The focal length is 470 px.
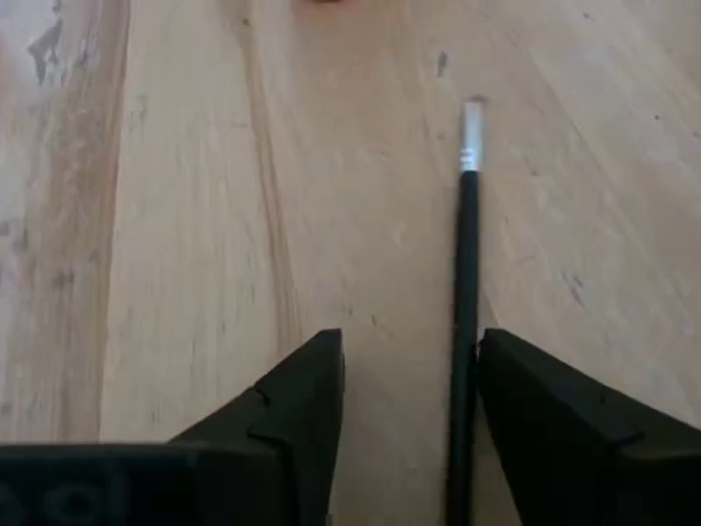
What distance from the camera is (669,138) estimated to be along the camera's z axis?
0.108 metres

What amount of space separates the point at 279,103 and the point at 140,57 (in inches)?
1.71

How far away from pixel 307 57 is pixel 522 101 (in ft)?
0.187

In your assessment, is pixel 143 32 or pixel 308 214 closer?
pixel 308 214

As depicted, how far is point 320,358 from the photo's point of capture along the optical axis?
0.237 ft

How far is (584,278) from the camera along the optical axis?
0.303ft

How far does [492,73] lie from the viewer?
0.396ft

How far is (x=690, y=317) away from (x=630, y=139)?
0.045 meters

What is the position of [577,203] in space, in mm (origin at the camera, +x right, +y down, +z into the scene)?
(49, -13, 101)

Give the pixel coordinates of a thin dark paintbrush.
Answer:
(466,265)

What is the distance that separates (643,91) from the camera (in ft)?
0.379

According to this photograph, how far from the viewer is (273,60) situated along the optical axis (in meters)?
0.127

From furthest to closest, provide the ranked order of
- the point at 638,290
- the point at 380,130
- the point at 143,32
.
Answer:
the point at 143,32
the point at 380,130
the point at 638,290

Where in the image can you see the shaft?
(463,439)

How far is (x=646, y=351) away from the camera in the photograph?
0.085m

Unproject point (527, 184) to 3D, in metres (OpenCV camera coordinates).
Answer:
(0.039, -0.017, 0.104)

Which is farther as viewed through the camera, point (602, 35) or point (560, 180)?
point (602, 35)

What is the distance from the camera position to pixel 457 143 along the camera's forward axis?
0.110 metres

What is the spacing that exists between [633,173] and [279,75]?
89 mm
